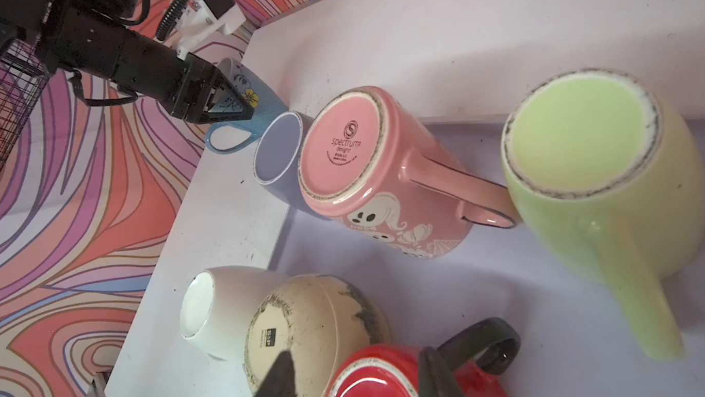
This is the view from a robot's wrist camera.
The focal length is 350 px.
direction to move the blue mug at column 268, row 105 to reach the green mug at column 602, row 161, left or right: right
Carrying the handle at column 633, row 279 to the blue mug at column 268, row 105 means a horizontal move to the left in the frame.
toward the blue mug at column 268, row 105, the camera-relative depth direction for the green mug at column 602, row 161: farther
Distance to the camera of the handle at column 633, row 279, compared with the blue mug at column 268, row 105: closer.
